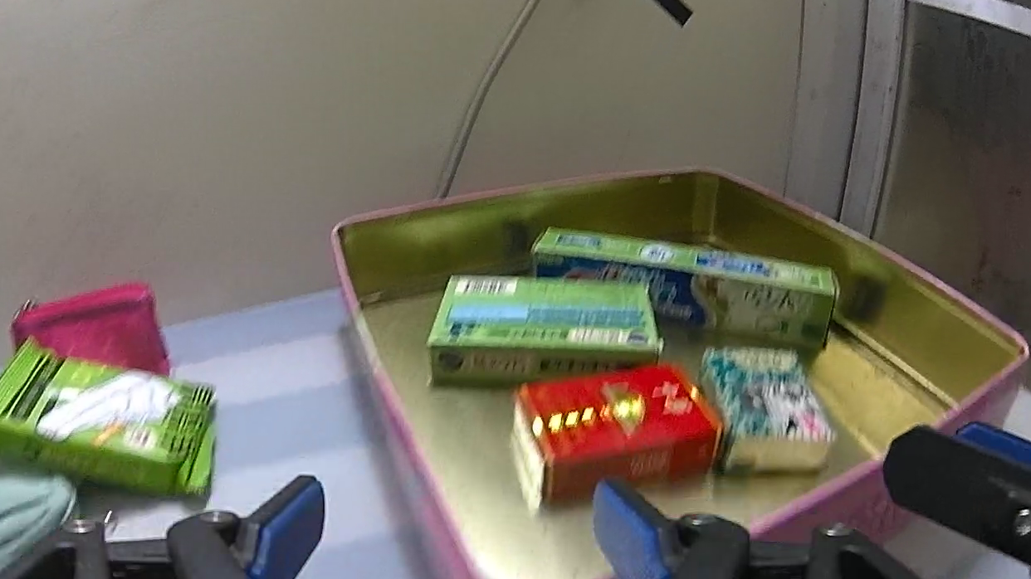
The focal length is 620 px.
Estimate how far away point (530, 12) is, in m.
0.41
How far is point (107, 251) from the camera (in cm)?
39.8
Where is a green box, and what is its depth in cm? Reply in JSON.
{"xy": [544, 328], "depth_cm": 34.0}
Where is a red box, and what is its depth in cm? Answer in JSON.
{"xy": [613, 440], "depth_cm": 26.5}
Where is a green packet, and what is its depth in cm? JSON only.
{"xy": [93, 425], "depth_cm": 26.7}
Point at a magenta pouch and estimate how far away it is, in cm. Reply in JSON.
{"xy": [93, 323], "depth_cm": 33.3}
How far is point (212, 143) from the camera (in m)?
0.39
